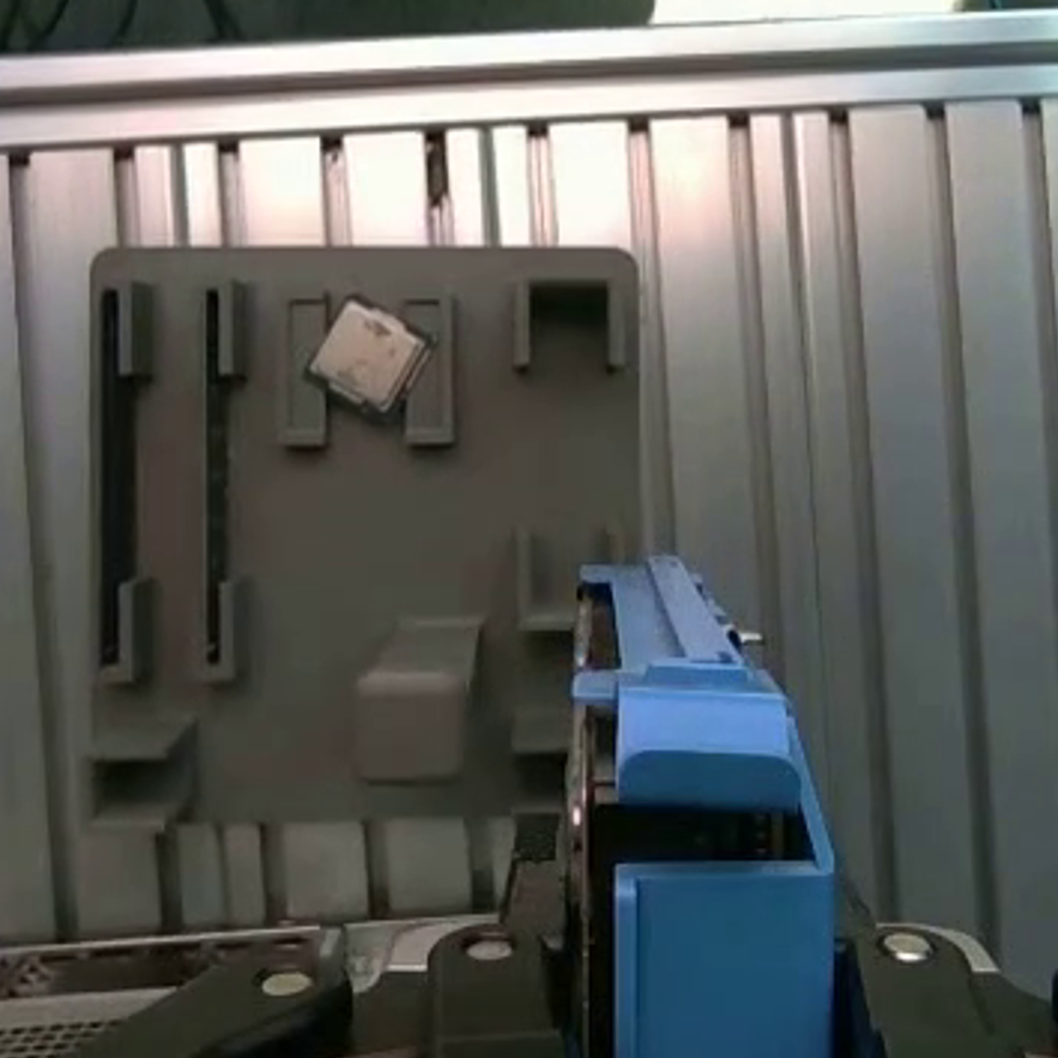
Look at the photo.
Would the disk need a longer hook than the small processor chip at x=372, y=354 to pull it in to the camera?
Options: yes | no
no

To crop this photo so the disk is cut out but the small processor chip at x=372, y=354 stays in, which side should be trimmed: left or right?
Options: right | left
right

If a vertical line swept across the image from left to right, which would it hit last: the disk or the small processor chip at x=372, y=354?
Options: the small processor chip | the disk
the disk

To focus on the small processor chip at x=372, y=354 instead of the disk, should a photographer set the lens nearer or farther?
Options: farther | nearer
farther

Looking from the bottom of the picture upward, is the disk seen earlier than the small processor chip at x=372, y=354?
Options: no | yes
yes

